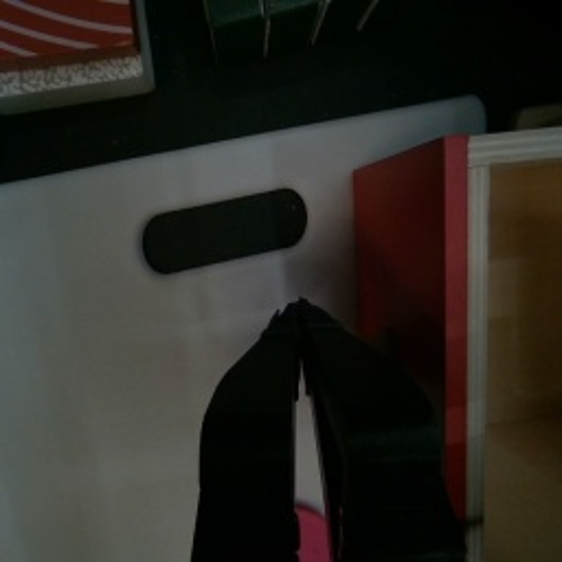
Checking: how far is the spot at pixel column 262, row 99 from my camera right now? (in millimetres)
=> Looks like 180 mm.
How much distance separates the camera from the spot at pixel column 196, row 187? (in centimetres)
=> About 17.9 cm.
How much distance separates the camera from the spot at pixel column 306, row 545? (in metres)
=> It's about 0.206 m away.
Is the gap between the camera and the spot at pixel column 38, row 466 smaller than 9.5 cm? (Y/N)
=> N
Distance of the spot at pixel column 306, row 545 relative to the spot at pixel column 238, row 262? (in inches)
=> Approximately 5.3 in.
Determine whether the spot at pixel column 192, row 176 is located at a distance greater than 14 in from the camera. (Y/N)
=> N
